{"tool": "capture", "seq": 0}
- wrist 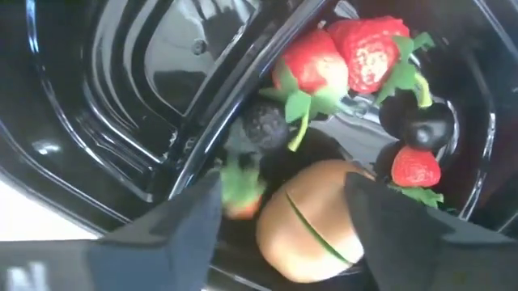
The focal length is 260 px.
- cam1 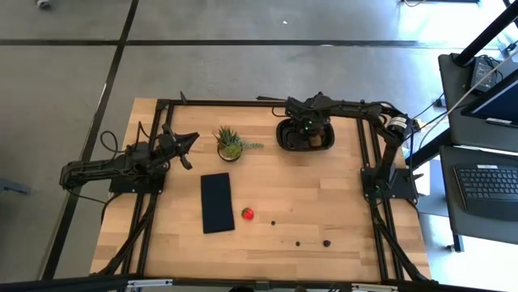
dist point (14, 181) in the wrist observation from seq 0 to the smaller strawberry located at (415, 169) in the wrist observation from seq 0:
17.0 centimetres
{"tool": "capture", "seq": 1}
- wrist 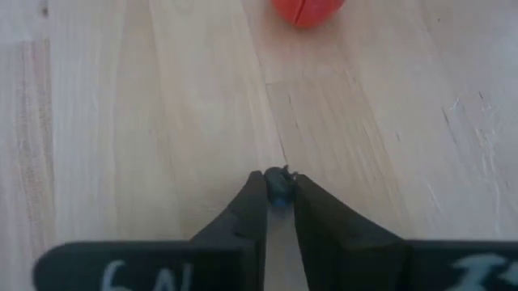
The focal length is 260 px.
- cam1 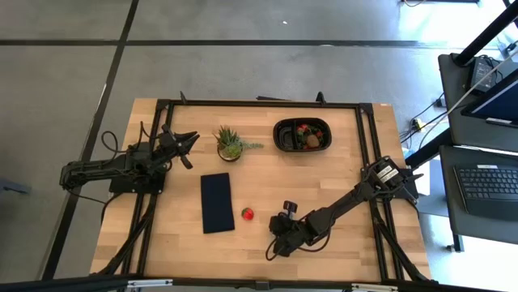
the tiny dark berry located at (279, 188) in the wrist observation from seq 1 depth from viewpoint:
9.7 centimetres
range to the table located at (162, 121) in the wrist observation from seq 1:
10.5 centimetres
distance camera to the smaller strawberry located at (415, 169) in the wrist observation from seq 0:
13.1 centimetres
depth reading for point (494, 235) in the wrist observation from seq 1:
10.7 centimetres
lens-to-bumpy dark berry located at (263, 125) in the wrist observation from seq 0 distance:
10.8 centimetres
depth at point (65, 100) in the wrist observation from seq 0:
11.2 centimetres
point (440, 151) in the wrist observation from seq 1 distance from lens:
11.4 centimetres
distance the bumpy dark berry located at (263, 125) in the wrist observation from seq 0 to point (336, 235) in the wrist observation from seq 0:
5.5 centimetres
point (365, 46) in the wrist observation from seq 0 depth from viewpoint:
9.9 centimetres
